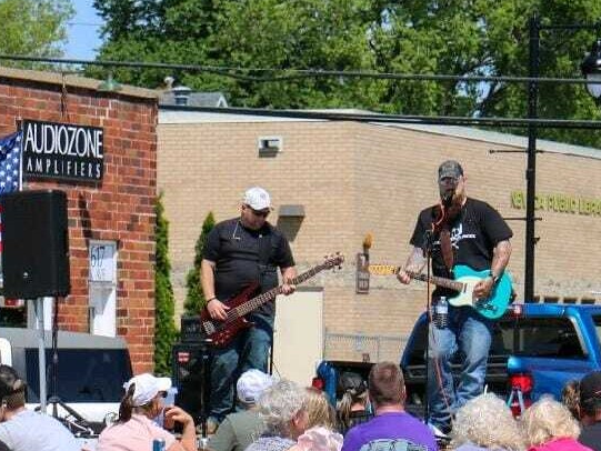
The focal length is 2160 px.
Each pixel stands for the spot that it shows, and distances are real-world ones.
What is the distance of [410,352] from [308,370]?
711 inches

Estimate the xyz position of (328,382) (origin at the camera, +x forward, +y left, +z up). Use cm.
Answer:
(2306, -30, -168)

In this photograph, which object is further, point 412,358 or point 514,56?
point 514,56

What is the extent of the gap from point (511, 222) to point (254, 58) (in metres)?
19.3

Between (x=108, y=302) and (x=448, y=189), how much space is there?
1074 cm

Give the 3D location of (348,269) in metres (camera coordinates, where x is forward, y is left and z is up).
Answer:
(39.51, -0.87, -0.80)

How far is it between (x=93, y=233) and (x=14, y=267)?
316 inches

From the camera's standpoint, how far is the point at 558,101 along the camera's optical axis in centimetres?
6354

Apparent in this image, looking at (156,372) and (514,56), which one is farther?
(514,56)

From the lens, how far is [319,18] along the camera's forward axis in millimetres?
61081

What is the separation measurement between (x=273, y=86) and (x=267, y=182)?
69.5ft

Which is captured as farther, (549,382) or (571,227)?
(571,227)

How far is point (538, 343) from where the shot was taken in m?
20.6

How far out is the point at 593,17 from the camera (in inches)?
2341

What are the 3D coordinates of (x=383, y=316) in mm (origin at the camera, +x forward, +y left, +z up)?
(40115, -1545, -1679)

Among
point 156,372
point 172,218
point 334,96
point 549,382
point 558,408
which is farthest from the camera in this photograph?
point 334,96

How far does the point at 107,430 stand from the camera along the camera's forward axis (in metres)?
13.1

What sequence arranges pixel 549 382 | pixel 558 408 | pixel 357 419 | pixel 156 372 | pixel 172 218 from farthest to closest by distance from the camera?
pixel 172 218 → pixel 156 372 → pixel 549 382 → pixel 357 419 → pixel 558 408

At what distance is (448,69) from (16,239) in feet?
159

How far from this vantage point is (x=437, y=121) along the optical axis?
1189 inches

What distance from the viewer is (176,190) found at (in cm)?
4157

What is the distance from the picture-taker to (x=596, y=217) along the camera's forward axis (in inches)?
1812

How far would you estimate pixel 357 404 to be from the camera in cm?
1376
